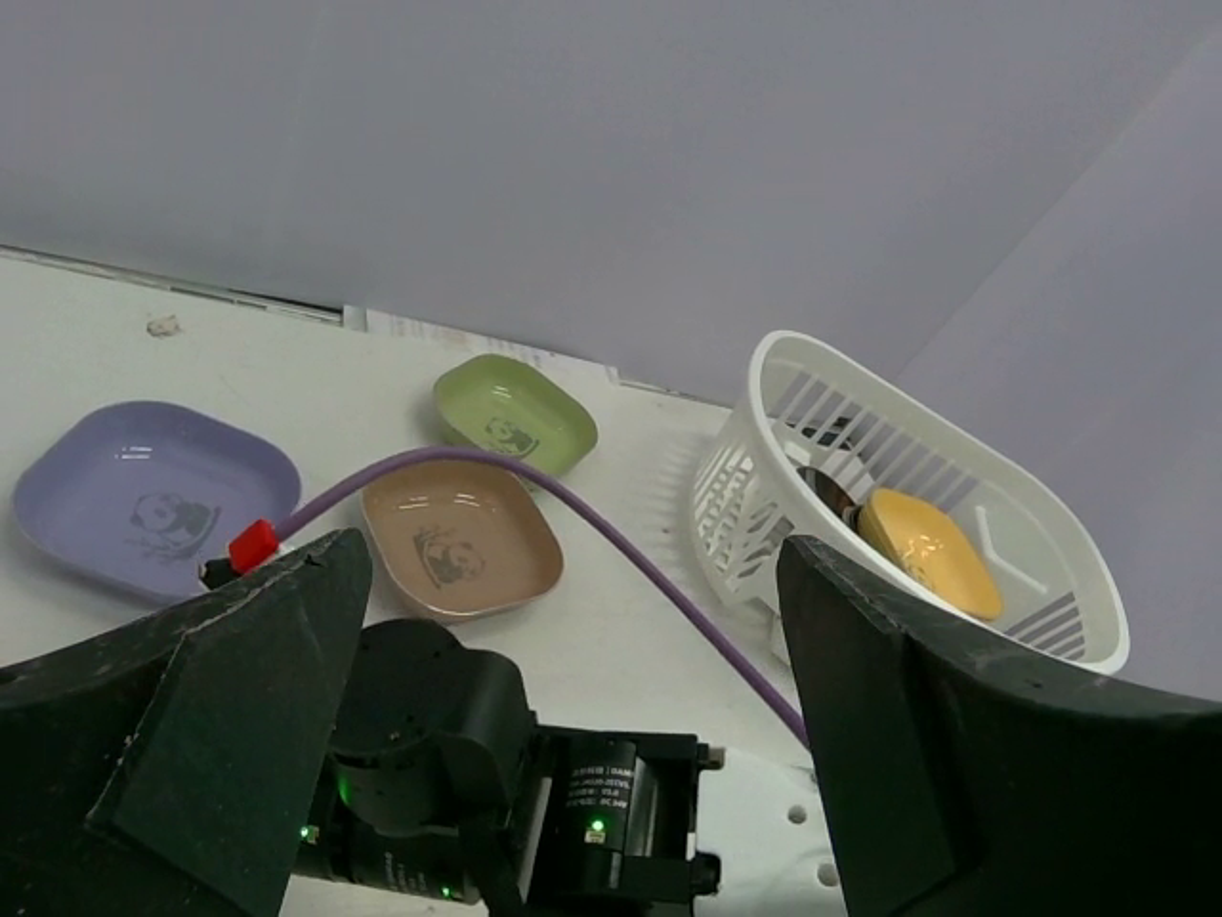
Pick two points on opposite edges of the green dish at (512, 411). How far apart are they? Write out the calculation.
True size ≈ 16.1 cm
Edges: (434, 385), (596, 437)
Size in pixels = sqrt((596 - 434)^2 + (437 - 385)^2) = 170 px
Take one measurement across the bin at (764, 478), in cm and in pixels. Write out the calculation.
True size ≈ 40.2 cm
Edges: (703, 458), (1083, 527)
Size in pixels = sqrt((1083 - 703)^2 + (527 - 458)^2) = 386 px
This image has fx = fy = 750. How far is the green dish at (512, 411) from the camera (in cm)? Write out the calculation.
Depth = focal length * true size / size in pixels = 750 * 16.1 / 170 = 71.0 cm
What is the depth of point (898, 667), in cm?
8.9
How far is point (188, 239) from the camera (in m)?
0.665
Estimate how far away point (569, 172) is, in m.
0.717
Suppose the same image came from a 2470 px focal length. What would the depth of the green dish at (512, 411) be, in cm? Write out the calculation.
Depth = focal length * true size / size in pixels = 2470 * 16.1 / 170 = 233.9 cm
